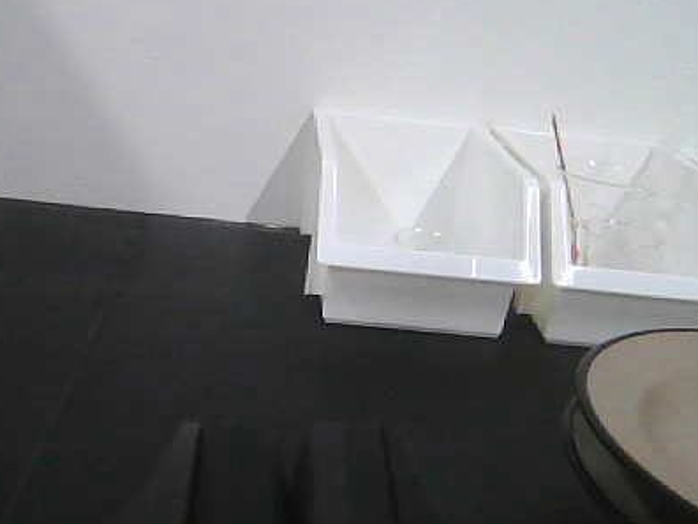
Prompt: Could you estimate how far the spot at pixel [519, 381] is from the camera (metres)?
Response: 0.579 m

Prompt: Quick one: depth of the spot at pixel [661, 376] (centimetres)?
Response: 46.2 cm

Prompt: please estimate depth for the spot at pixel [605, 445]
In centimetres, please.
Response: 38.6 cm

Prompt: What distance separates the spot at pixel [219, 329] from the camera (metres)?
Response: 0.594 m

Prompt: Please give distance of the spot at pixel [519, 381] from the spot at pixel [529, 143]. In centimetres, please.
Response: 28.3 cm

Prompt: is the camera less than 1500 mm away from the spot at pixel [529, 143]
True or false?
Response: True

